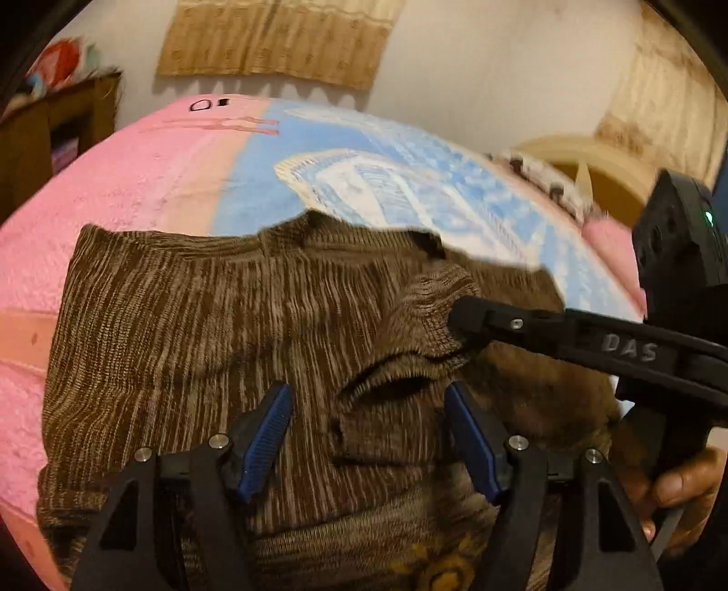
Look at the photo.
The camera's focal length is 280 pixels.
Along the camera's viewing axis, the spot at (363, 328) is 15.5 centimetres out.
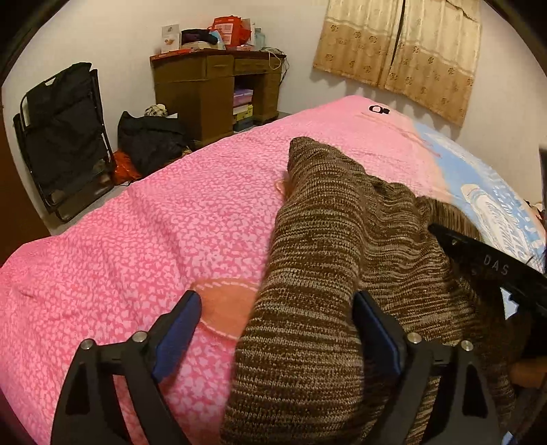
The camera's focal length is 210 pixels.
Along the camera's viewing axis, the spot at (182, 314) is 8.8 centimetres out.
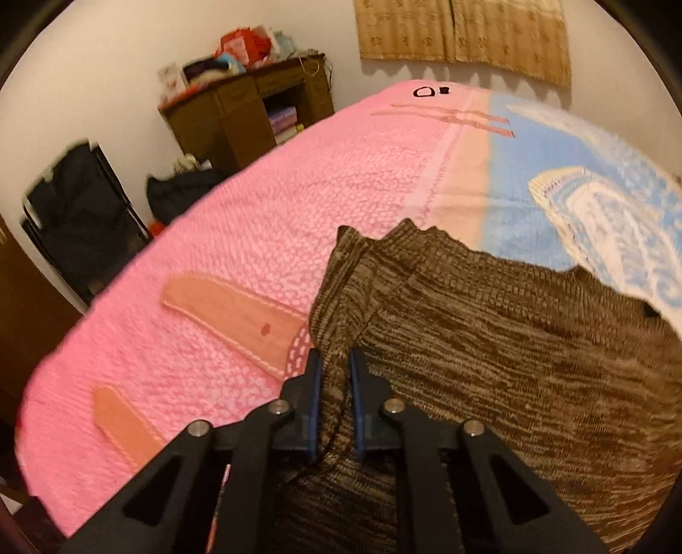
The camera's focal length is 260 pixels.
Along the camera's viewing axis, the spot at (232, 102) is 108.5 centimetres out.
